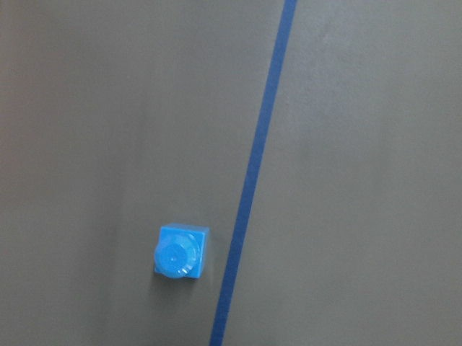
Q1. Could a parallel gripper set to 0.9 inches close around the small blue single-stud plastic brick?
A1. no

